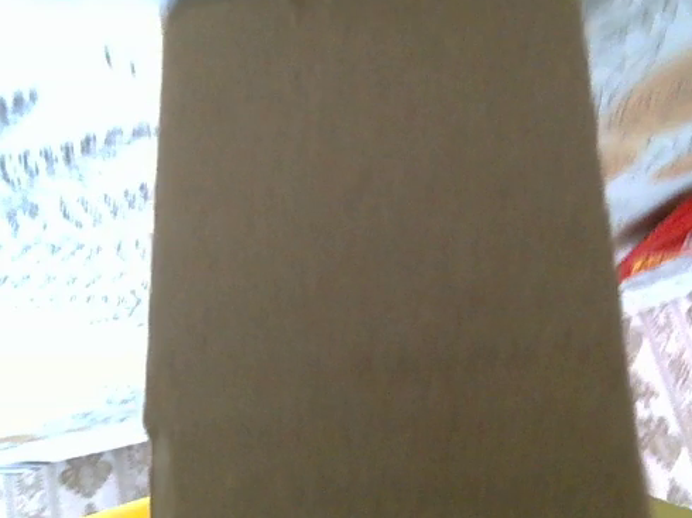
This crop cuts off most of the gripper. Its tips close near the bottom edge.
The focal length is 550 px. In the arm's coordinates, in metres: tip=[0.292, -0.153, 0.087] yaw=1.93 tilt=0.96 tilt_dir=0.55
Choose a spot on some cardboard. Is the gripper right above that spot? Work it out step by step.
Cardboard: at (373, 321)
Going straight down, the gripper lands at: (287, 141)
Gap right in the image ~ 0.005 m
Gap up in the image ~ 0.043 m (measured parallel to the ground, though from here the point appears below the landing spot)
Image right, in the arm's axes = (cos(yaw), sin(yaw)) = (cos(1.93), sin(1.93)) = (-0.352, 0.936)
Image up, in the arm's axes = (-sin(yaw), cos(yaw)) = (-0.936, -0.352)
Move = gap right * image right + gap up * image up = 0.005 * (-0.352, 0.936) + 0.043 * (-0.936, -0.352) = (-0.042, -0.010) m
Goal = tip + move = (0.292, -0.153) + (-0.042, -0.010) = (0.250, -0.163) m
Distance to move = sqrt((-0.042)**2 + (-0.010)**2) = 0.043 m
Lined up (within 0.02 m)? 0.043 >= 0.02, so no
